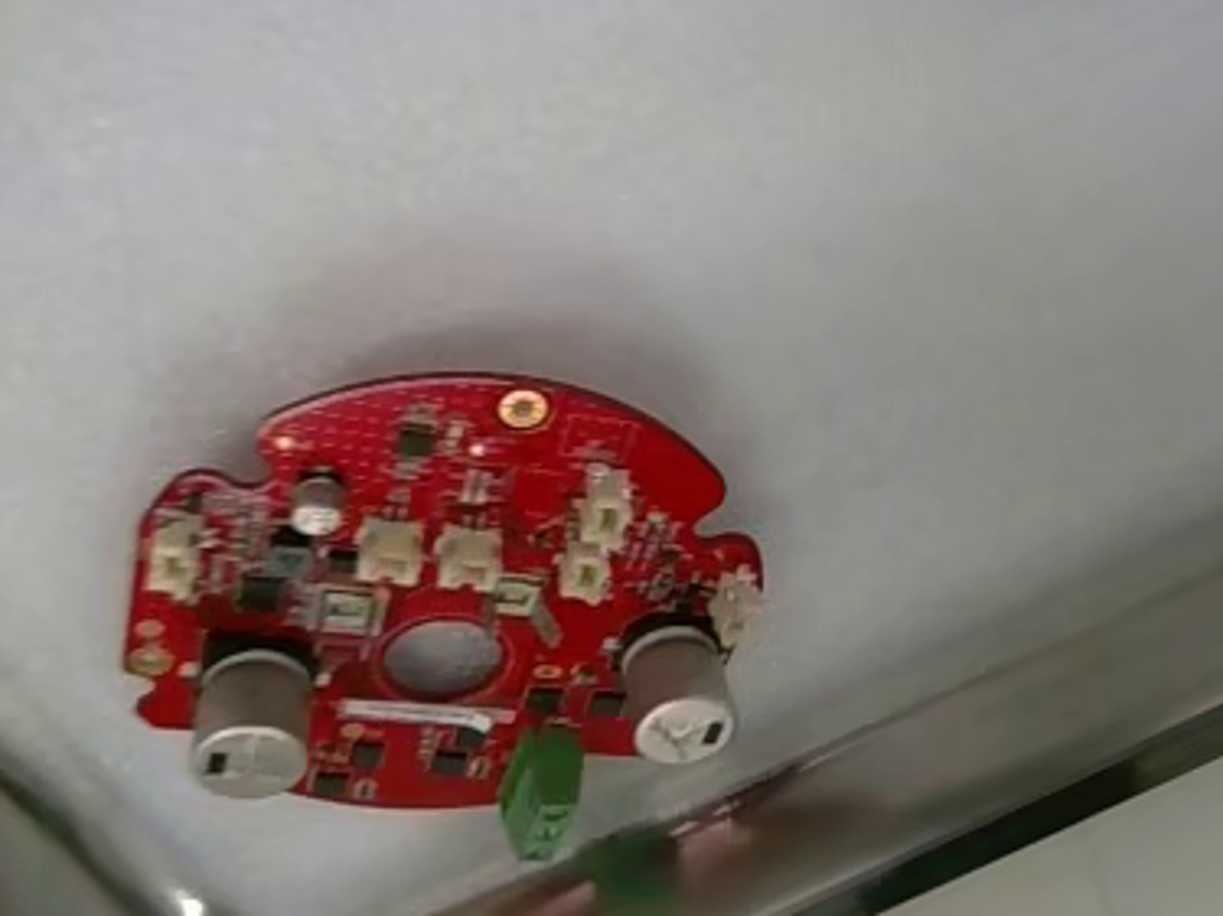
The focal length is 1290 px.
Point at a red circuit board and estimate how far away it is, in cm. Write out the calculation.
Location: (520, 480)
Edges: (135, 591), (758, 591)
Size in pixels = 758 − 135 = 623 px
Real size ≈ 9.0 cm
Distance = focal length × real size ÷ size in pixels = 1290 × 9.0 ÷ 623 = 18.6 cm
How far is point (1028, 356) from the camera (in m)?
0.202
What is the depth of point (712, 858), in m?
0.219
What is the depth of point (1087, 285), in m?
0.198
